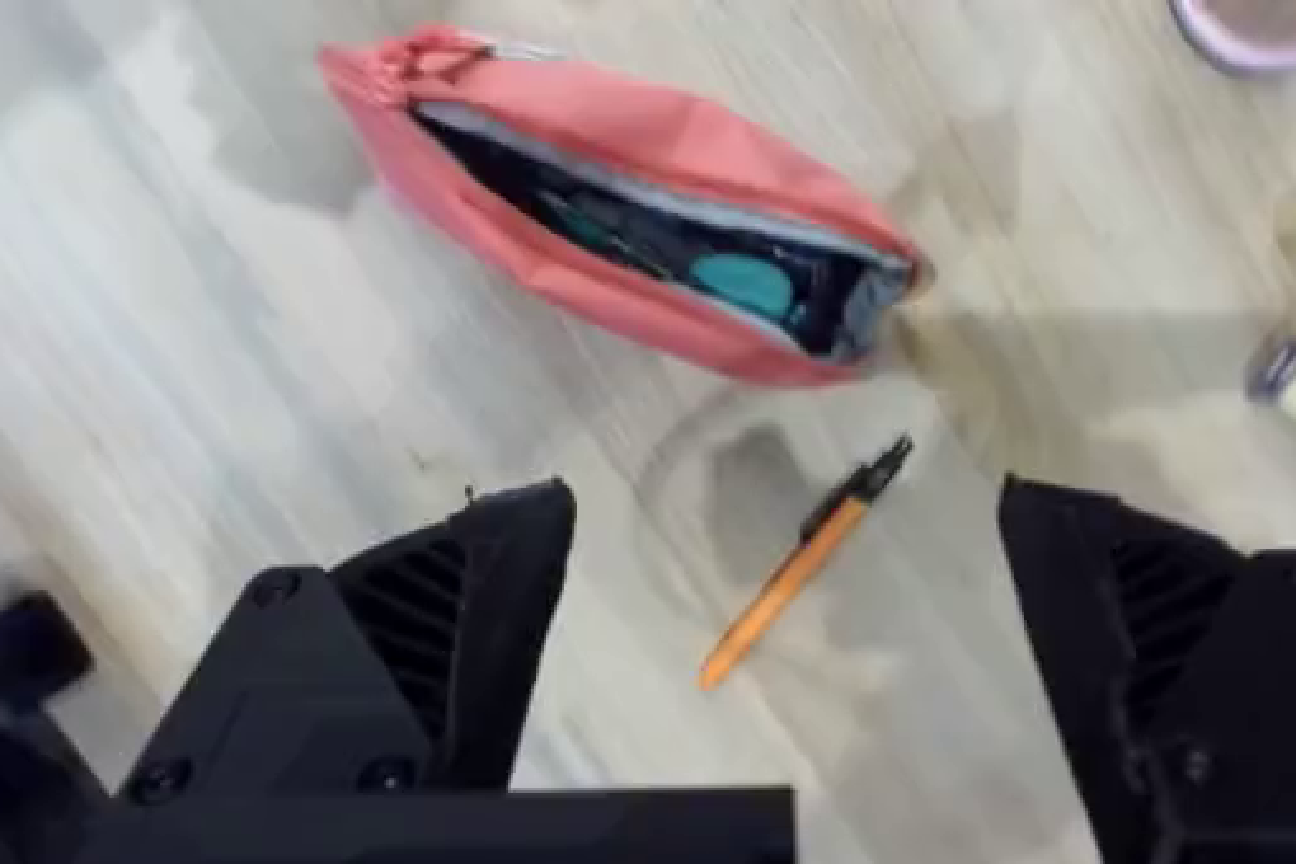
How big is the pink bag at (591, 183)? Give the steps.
Physical size ≈ 21.5 cm
Edge pixels: (321, 59), (880, 317)
Size in the image = √((880 − 321)² + (317 − 59)²) = 616 px
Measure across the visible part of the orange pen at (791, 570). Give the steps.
Physical size ≈ 14.1 cm
Edge pixels: (702, 678), (904, 435)
Size in the image = √((904 − 702)² + (678 − 435)²) = 316 px
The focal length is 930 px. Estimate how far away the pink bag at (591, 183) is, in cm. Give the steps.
Distance from the camera = focal length × physical size ÷ size in the image = 930 × 21.5 ÷ 616 = 32.5 cm
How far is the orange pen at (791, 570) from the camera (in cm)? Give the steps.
Distance from the camera = focal length × physical size ÷ size in the image = 930 × 14.1 ÷ 316 = 41.5 cm
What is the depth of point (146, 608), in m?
0.447
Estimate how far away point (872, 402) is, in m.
0.401
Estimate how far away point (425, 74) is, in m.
0.311
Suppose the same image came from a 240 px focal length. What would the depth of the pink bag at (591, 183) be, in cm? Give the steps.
Distance from the camera = focal length × physical size ÷ size in the image = 240 × 21.5 ÷ 616 = 8.4 cm
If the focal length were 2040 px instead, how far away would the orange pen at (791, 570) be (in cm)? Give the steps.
Distance from the camera = focal length × physical size ÷ size in the image = 2040 × 14.1 ÷ 316 = 91.0 cm
